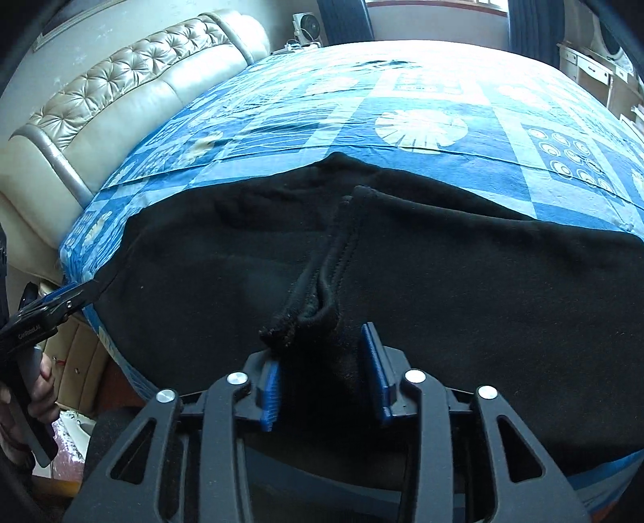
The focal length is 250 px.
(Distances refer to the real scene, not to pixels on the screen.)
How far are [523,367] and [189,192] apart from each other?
0.331m

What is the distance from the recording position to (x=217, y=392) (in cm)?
6.5

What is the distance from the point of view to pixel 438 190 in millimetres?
165

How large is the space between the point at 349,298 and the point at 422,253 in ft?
0.167

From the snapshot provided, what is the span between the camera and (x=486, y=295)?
0.116 m

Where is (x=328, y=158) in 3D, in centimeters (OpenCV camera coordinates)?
(0.3, -10.3, 21.4)

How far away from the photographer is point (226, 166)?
12.63 inches

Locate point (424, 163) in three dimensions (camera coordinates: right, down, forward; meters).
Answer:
(0.100, -0.108, 0.219)

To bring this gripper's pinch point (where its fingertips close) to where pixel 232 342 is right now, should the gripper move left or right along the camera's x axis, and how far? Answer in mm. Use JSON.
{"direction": "left", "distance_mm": 59}

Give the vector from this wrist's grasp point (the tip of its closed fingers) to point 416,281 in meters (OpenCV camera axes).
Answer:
(0.050, -0.030, 0.002)

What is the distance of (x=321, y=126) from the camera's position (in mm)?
313

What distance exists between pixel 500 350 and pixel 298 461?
0.389 feet

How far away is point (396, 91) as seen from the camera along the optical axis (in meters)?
0.356

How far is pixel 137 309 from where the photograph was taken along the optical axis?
0.578 feet

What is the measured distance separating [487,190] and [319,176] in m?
0.157

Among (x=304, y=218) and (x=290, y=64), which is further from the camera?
(x=290, y=64)

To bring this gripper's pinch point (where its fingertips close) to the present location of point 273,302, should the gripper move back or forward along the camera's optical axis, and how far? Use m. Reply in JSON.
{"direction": "forward", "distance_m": 0.024}

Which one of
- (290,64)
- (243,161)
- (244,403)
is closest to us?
(244,403)

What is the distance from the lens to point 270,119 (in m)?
0.392

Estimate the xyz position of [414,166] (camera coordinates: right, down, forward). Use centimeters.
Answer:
(8.9, -10.3, 22.0)

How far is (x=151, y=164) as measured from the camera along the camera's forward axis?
506 mm

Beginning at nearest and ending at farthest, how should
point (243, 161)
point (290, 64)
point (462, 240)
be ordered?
point (462, 240) → point (243, 161) → point (290, 64)

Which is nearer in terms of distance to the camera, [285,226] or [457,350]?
[457,350]

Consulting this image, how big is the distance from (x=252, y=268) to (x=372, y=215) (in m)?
0.092

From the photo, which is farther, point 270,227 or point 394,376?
point 270,227

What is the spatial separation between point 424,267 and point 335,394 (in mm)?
85

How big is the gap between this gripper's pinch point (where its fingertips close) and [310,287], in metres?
0.029
